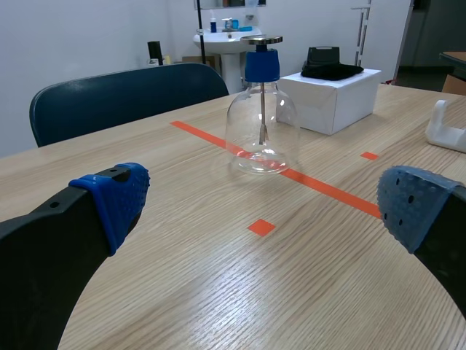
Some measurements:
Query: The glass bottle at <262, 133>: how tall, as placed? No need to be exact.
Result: Approximately 13 cm
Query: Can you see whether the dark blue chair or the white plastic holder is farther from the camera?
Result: The dark blue chair
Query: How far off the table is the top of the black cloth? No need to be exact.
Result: Approximately 9 cm
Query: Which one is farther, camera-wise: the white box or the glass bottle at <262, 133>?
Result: The white box
